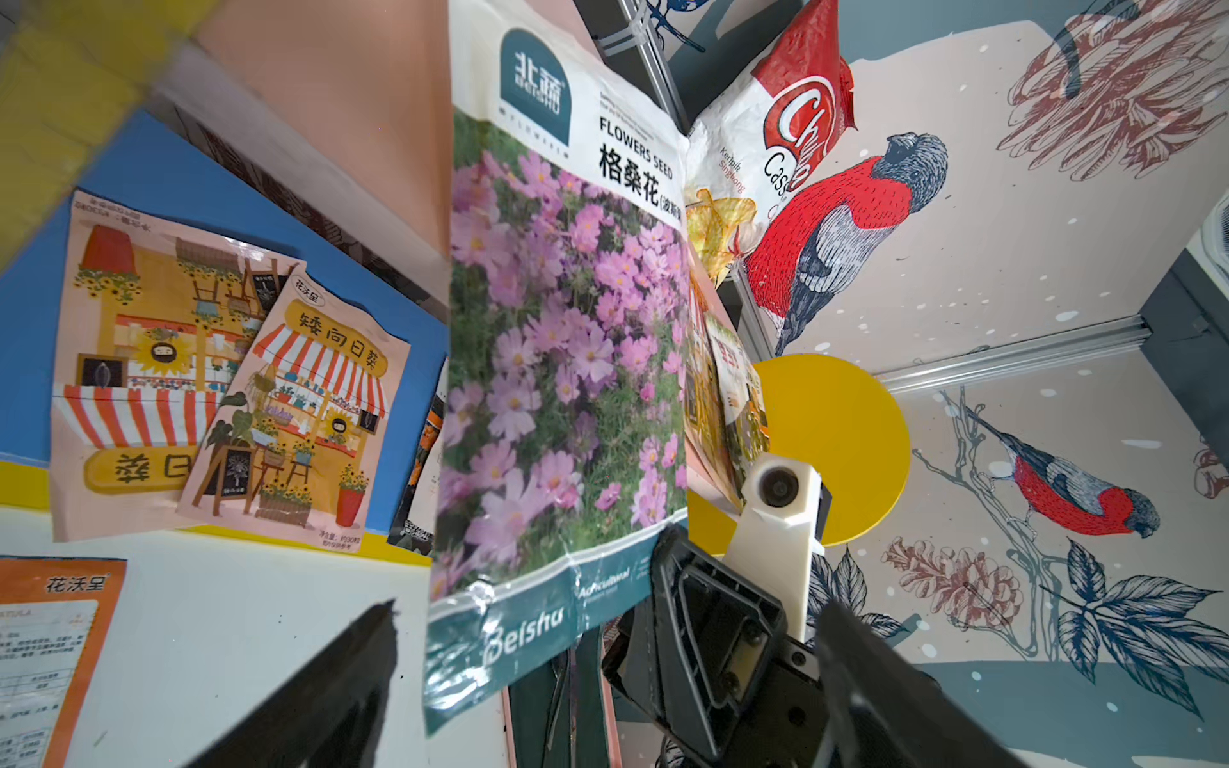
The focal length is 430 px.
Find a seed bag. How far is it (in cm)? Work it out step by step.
Location: (561, 473)
Edges: (552, 655), (575, 43)
Size in pixels = sqrt((575 - 552)^2 + (655 - 43)^2) = 612 px
Real size: about 16.5 cm
Distance from the camera = focal length * real size / size in pixels = 430 * 16.5 / 612 = 11.6 cm
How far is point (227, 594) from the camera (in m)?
0.36
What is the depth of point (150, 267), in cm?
24.9
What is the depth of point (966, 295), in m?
0.64
